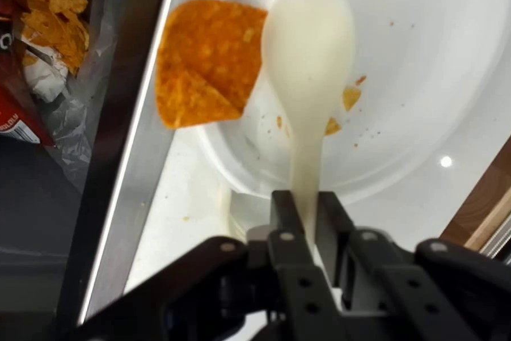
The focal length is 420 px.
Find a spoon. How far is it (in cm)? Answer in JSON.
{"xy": [307, 37], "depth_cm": 16.4}
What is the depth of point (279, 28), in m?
0.163
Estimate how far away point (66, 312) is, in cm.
25.3
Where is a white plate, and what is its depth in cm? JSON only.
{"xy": [434, 24], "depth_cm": 18.6}
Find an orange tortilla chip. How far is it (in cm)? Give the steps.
Location: (209, 46)
Edges: (157, 59), (258, 70)
Span in the image = sqrt((258 - 157)^2 + (70 - 59)^2) = 102 px
True span ≈ 4.1 cm
Distance from the camera = focal length * true span / span in the image = 420 * 4.1 / 102 = 16.9 cm
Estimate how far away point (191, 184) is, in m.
0.191
